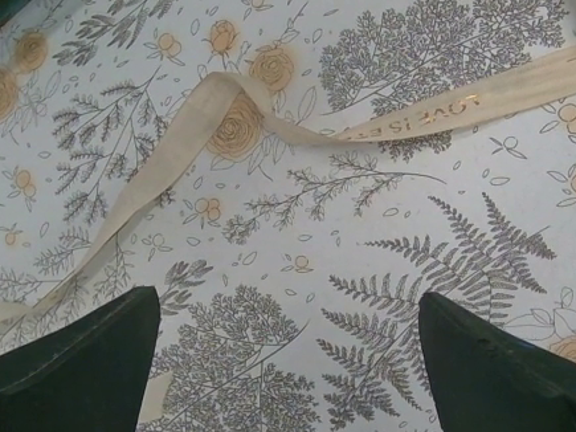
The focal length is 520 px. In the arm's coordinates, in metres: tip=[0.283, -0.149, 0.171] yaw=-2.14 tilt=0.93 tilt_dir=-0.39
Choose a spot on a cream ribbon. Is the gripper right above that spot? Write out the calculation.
Cream ribbon: at (564, 73)
Spot straight below the gripper: (354, 278)
Gap right in the image: about 0.110 m
Gap up in the image: about 0.107 m
Image right, in the arm's axes = (cos(yaw), sin(yaw)) = (cos(-2.14), sin(-2.14)) = (-0.539, -0.842)
Image up, in the arm's axes = (-sin(yaw), cos(yaw)) = (0.842, -0.539)
Move = gap right * image right + gap up * image up = 0.110 * (-0.539, -0.842) + 0.107 * (0.842, -0.539) = (0.031, -0.150) m
New position = tip + move = (0.283, -0.149) + (0.031, -0.150) = (0.314, -0.299) m
Distance to move = sqrt(0.031^2 + (-0.150)^2) = 0.153 m
Lined up (within 0.02 m)? 0.153 >= 0.02, so no
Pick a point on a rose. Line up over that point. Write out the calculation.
Rose: at (236, 139)
Spot straight below the gripper: (354, 278)
Gap right in the image: about -0.071 m
Gap up in the image: about 0.084 m
Image right, in the arm's axes = (cos(yaw), sin(yaw)) = (cos(-2.14), sin(-2.14)) = (-0.539, -0.842)
Image up, in the arm's axes = (-sin(yaw), cos(yaw)) = (0.842, -0.539)
Move = gap right * image right + gap up * image up = -0.071 * (-0.539, -0.842) + 0.084 * (0.842, -0.539) = (0.109, 0.015) m
New position = tip + move = (0.283, -0.149) + (0.109, 0.015) = (0.392, -0.134) m
Distance to move = sqrt(0.109^2 + 0.015^2) = 0.110 m
Lined up to begin with (within 0.02 m)? 0.110 >= 0.02, so no
